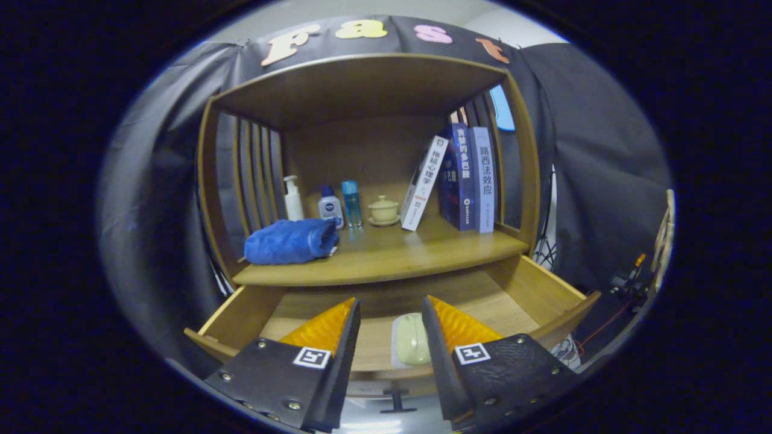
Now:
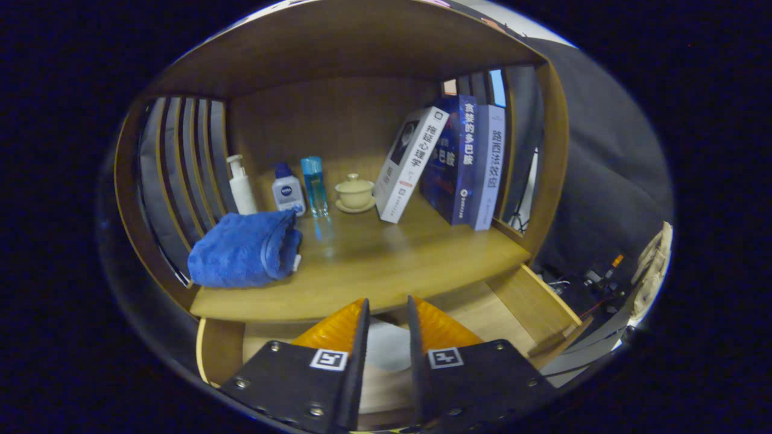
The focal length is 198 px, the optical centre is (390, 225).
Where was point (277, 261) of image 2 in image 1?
[319, 241]
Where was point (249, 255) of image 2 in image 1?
[299, 236]
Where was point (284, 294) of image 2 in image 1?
[320, 267]
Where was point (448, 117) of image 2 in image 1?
[448, 143]
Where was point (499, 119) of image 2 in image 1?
[483, 137]
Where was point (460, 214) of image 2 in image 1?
[466, 221]
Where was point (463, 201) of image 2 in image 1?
[467, 208]
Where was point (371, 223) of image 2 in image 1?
[395, 232]
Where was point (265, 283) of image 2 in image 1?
[306, 259]
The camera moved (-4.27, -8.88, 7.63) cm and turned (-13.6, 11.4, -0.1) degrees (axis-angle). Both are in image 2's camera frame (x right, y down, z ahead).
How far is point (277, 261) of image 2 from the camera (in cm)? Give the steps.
Match in image 1: (319, 241)
Lens distortion: too large to triangulate
Depth by eye: about 20.7 cm
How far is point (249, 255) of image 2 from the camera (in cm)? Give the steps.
Match in image 1: (299, 236)
Lens distortion: too large to triangulate
Depth by eye: about 19.5 cm
